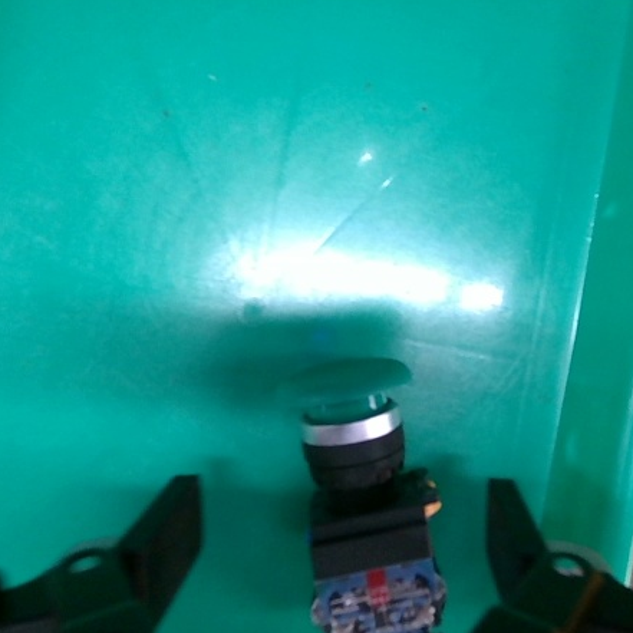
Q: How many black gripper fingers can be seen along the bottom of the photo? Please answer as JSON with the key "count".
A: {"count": 2}
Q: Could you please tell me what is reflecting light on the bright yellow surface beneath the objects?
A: The surface is actually green; a bright light reflects on it.
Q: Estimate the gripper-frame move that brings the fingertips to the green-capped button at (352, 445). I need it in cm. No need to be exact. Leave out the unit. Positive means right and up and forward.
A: [0, 2, -1]
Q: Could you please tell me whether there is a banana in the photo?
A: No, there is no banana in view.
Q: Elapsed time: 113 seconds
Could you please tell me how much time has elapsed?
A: 113 seconds
